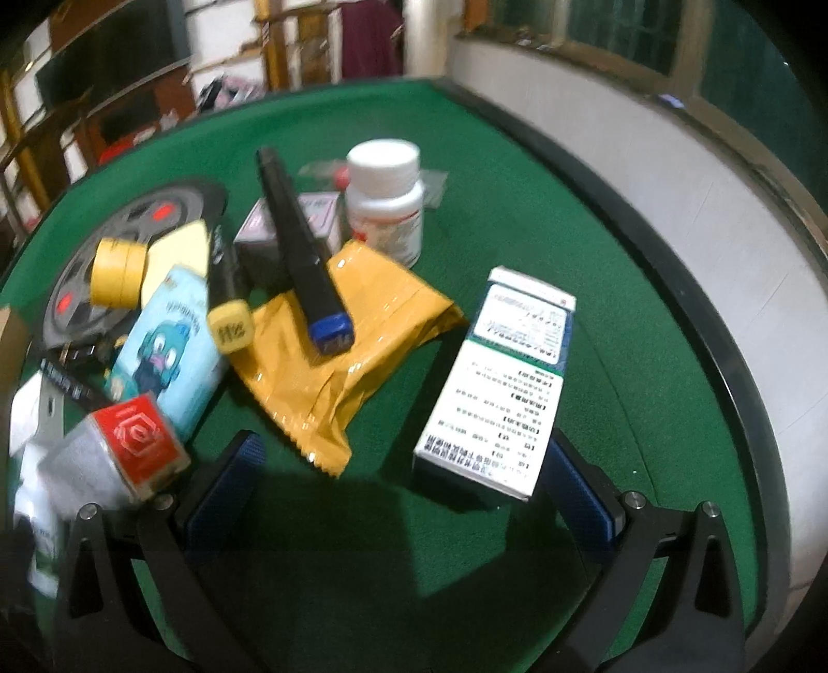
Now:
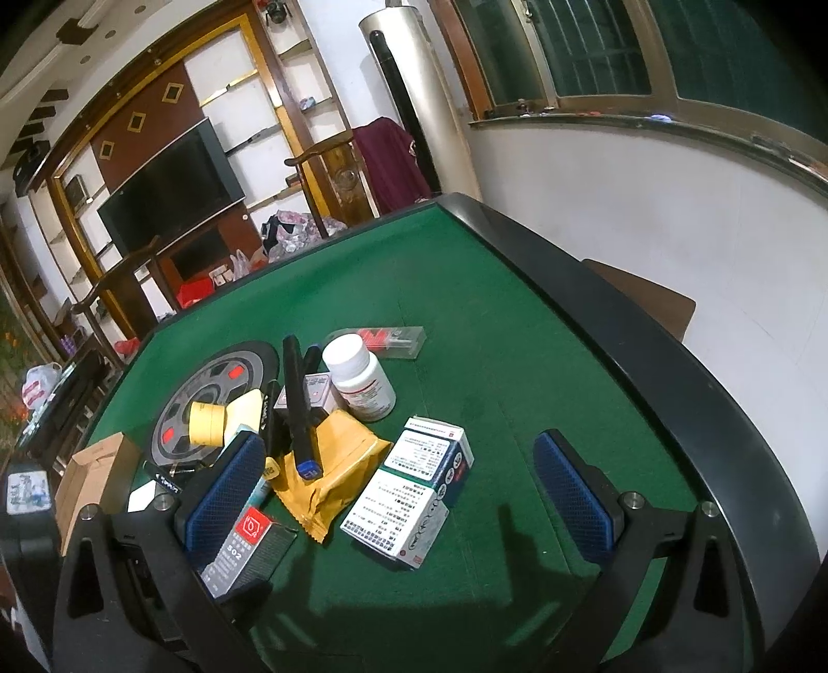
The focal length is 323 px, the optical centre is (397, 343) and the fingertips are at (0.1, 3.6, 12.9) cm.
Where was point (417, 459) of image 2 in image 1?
[527, 329]
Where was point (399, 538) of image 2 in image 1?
[533, 463]
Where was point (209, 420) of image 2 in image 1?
[123, 265]
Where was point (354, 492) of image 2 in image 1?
[382, 381]
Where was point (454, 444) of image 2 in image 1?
[569, 316]
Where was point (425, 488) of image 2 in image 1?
[552, 376]
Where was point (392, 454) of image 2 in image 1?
[483, 318]
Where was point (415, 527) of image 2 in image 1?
[549, 442]
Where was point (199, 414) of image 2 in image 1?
[108, 257]
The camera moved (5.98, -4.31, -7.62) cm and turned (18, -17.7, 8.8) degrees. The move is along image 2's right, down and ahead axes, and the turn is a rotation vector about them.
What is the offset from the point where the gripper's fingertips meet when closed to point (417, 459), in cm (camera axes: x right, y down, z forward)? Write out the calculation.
Same point in image 1: (527, 329)
Lens distortion: small
Corrected for the turn = (527, 329) rotated by (-18, 17.7, -8.8) degrees = (675, 407)
Shift in x = 675 - 417 = 258 px
Pixels from centre = 675 - 397 = 278 px
Depth = (focal length · move right - pixels from centre · move ahead) / shift = (323 · 5.98 - 278 · (-7.62)) / 258 = (1931.54 - (-2118.36)) / 258 = 4049.9 / 258 = 15.7 cm
Right of the camera ≈ 1.0 cm
Down from the camera ≈ 5.9 cm
From the fingertips = (right, down, depth) - fingertips = (1.0, 5.9, 15.7) - (0.1, 3.6, 12.9) = (0.9, 2.3, 2.8) cm
Between the fingers? no
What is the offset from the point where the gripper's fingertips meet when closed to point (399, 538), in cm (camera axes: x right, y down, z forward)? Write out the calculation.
Same point in image 1: (533, 463)
Lens distortion: large, but it has little effect on this depth
Corrected for the turn = (533, 463) rotated by (-18, 17.7, -8.8) degrees = (762, 607)
Shift in x = 762 - 399 = 363 px
Pixels from centre = 762 - 397 = 365 px
Depth = (focal length · move right - pixels from centre · move ahead) / shift = (323 · 5.98 - 365 · (-7.62)) / 363 = (1931.54 - (-2781.3)) / 363 = 4712.84 / 363 = 13.0 cm
Right of the camera ≈ 0.1 cm
Down from the camera ≈ 9.1 cm
From the fingertips = (right, down, depth) - fingertips = (0.1, 9.1, 13.0) - (0.1, 3.6, 12.9) = (0.0, 5.5, 0.1) cm
Between the fingers? no
